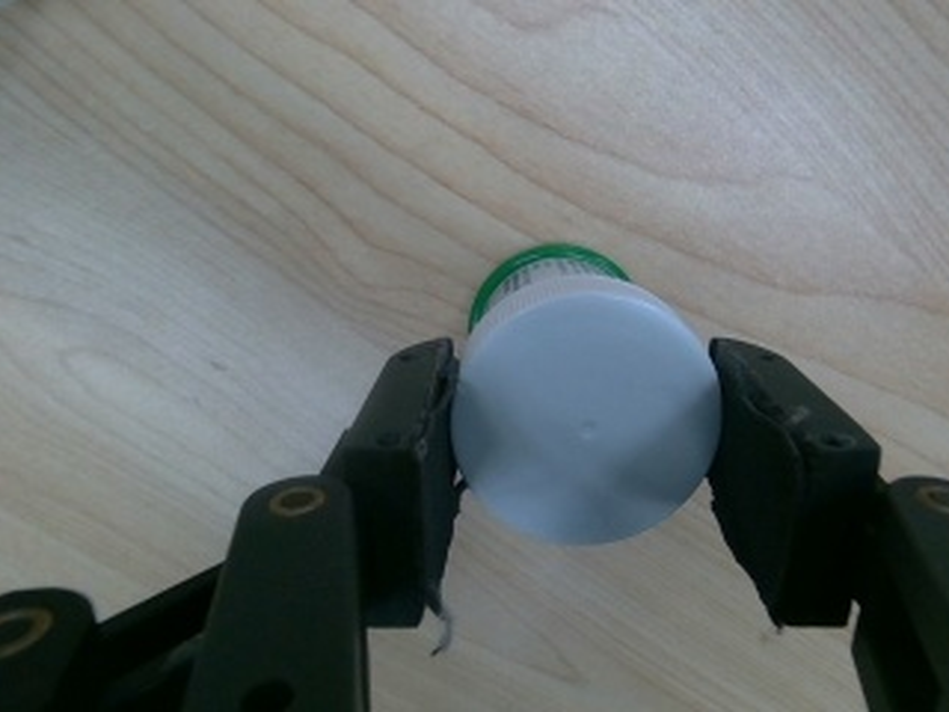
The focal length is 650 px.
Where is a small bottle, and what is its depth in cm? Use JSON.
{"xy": [585, 407], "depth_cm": 8.4}
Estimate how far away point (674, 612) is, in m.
0.17
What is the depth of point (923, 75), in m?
0.13
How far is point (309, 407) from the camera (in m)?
0.15
